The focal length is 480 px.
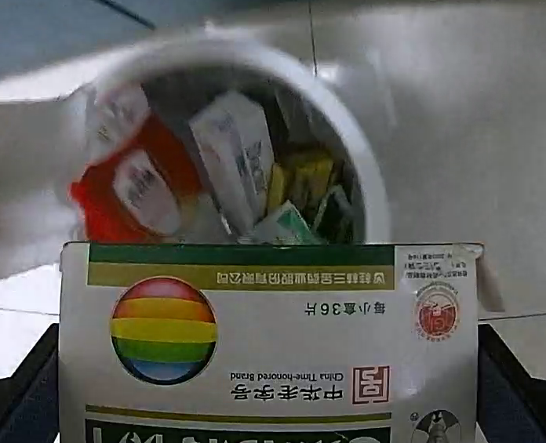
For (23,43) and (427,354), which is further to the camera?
(23,43)

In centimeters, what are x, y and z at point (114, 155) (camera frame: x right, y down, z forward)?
(-11.7, -4.8, 34.3)

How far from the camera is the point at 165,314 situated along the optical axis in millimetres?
98

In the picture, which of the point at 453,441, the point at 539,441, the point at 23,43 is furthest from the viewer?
the point at 23,43

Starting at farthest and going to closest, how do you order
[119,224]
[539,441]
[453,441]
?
[119,224], [453,441], [539,441]

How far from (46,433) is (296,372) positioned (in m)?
0.056

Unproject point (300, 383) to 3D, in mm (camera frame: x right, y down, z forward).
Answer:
(5, 33, 94)

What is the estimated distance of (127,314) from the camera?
9.8 centimetres

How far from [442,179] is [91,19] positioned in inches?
15.22

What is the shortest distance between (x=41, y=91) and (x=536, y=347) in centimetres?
68.3

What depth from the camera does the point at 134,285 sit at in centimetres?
9.9

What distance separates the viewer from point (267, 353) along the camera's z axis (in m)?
0.096

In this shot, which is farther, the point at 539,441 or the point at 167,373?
the point at 167,373

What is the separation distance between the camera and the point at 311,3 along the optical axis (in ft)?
1.487

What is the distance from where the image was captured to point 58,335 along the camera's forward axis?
0.321 feet

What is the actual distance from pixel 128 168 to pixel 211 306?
0.280 m

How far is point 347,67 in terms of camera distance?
48.3cm

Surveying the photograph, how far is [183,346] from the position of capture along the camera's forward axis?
0.096 meters

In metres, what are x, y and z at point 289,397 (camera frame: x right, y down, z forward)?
(0.003, 0.035, 0.093)

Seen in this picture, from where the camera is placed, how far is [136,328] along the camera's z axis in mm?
97

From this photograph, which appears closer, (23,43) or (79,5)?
(79,5)

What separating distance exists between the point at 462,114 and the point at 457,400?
0.423 metres

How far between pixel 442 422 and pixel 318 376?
29 millimetres
